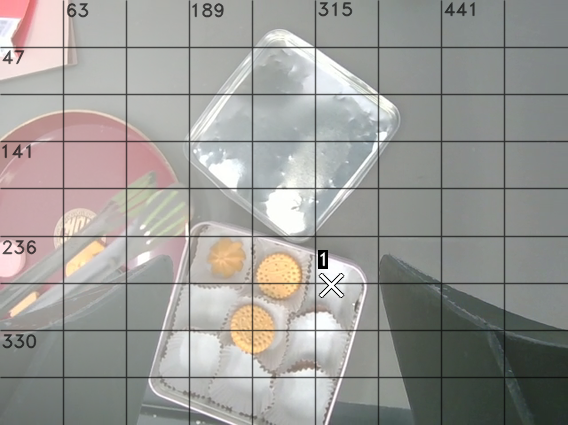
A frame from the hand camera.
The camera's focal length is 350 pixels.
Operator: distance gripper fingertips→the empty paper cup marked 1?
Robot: 23 cm.
